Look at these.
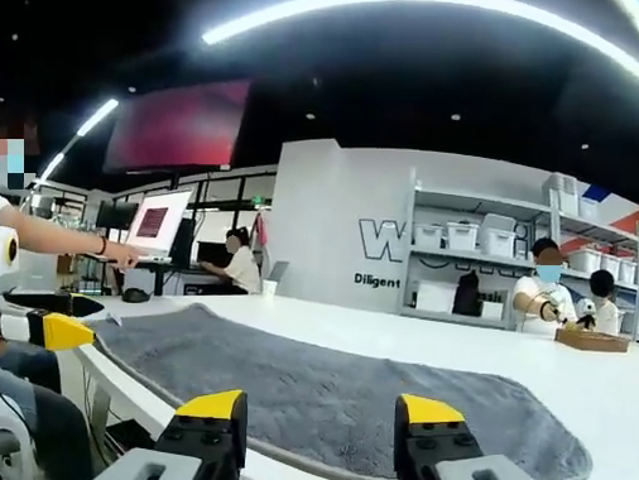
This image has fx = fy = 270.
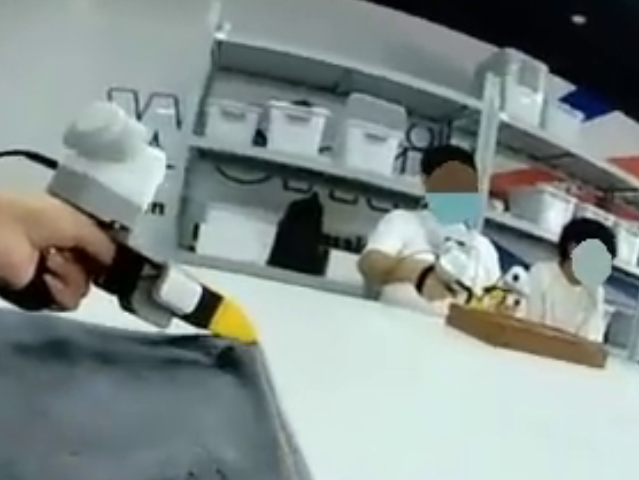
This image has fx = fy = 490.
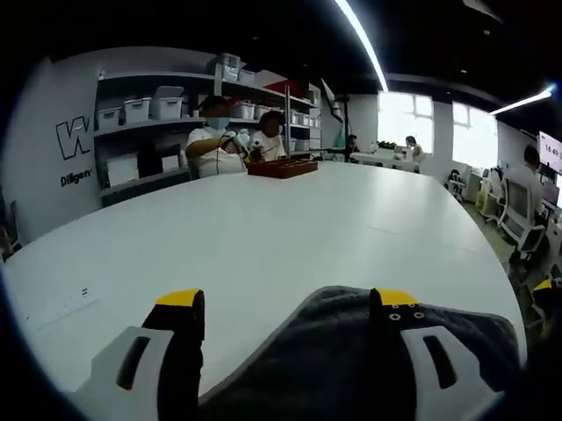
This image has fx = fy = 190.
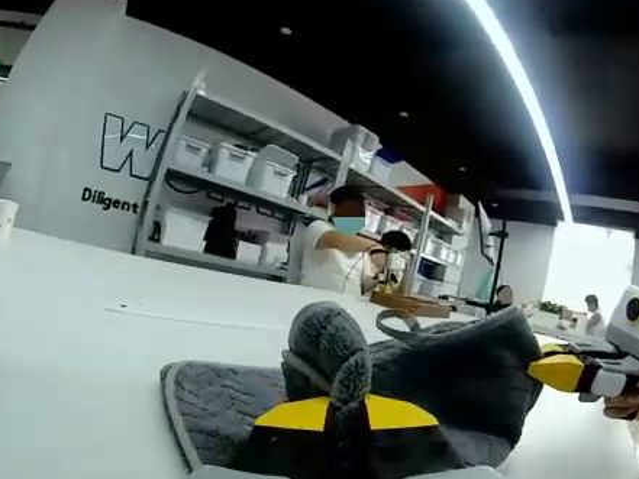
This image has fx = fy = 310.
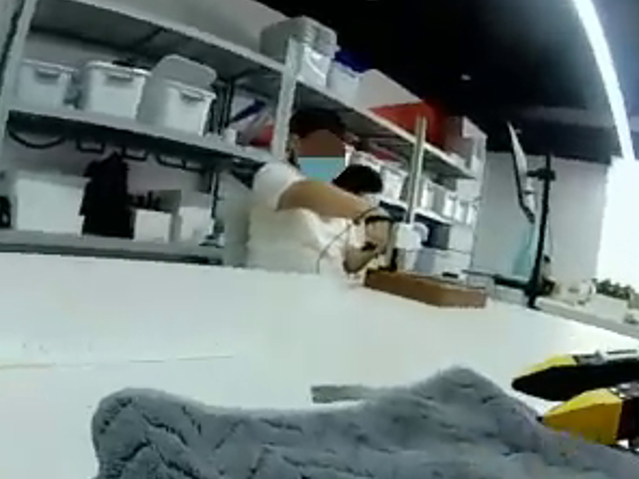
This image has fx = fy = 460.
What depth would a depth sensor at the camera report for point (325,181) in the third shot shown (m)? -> 0.76
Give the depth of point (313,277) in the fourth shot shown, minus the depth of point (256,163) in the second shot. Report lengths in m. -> -1.21
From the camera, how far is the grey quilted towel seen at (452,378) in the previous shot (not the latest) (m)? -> 0.19
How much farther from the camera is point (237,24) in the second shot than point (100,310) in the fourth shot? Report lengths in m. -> 2.55
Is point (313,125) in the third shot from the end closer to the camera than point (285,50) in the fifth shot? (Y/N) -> N
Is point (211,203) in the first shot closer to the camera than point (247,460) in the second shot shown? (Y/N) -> N
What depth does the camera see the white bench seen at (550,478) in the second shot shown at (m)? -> 0.26
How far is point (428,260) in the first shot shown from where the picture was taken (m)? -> 2.78
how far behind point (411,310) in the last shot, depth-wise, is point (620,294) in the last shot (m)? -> 2.32
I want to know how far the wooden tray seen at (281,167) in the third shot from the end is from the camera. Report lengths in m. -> 0.82
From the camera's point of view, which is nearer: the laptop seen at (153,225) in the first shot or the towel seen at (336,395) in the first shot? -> towel
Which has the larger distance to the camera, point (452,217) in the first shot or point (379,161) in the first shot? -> point (379,161) in the first shot
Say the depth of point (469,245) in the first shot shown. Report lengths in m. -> 2.09
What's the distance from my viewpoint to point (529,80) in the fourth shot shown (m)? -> 1.73
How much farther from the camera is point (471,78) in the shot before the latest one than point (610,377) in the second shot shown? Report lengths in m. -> 1.51
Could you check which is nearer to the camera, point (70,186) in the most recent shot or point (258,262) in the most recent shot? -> point (258,262) in the most recent shot
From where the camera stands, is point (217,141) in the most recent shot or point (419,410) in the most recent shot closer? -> point (419,410) in the most recent shot
